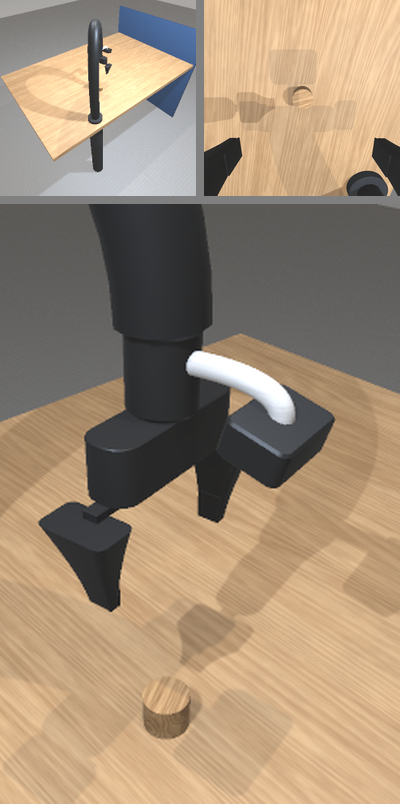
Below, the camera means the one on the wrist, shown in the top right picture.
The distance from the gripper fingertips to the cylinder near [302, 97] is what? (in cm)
The fingertips are 13.7 centimeters from the cylinder near [302, 97].

